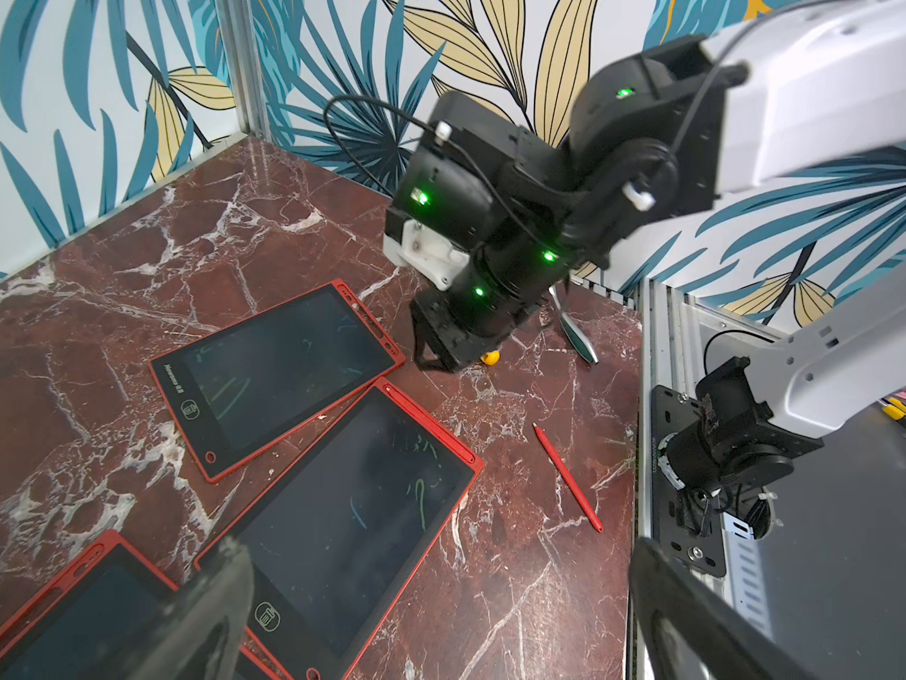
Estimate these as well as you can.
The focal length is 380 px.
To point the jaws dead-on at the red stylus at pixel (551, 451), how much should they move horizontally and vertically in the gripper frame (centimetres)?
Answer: 12.5 to the right, 20.7 down
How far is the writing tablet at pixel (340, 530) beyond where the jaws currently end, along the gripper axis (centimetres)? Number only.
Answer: 16.5
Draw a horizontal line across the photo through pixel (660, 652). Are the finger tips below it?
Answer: no
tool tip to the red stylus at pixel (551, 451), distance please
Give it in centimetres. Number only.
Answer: 35.5
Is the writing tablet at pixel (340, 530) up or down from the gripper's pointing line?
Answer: down
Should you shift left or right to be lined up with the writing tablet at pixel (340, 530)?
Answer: left
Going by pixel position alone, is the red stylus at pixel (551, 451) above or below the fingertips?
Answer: above
